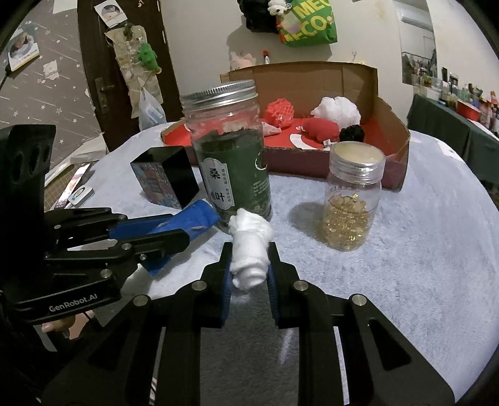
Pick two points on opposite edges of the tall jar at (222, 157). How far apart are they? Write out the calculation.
Real size ~ 5.0 cm
Endpoints: (199, 164), (264, 146)
Size in pixels = sqrt((264 - 199)**2 + (164 - 146)**2) = 67 px
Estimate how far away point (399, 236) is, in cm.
13.3
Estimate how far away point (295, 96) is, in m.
0.391
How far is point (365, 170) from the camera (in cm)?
9.9
